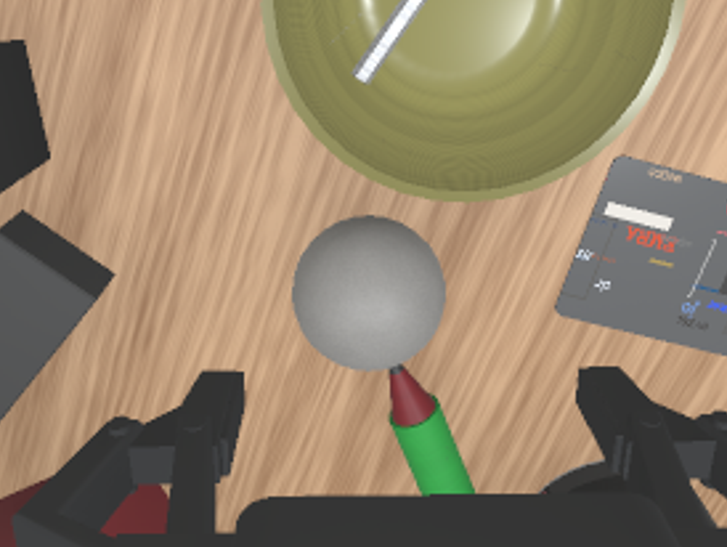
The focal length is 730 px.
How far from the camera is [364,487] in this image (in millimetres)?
260

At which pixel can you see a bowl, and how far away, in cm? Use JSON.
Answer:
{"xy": [513, 1], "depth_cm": 18.9}

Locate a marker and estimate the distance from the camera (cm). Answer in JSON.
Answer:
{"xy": [425, 436], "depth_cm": 23.1}

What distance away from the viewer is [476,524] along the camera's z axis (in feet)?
0.34

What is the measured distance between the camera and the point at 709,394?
0.25 m

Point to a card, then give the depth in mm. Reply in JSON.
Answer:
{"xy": [712, 264], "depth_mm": 226}

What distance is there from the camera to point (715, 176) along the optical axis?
215mm

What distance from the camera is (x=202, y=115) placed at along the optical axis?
204mm

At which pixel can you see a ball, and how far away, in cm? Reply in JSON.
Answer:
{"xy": [367, 293], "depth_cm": 18.4}
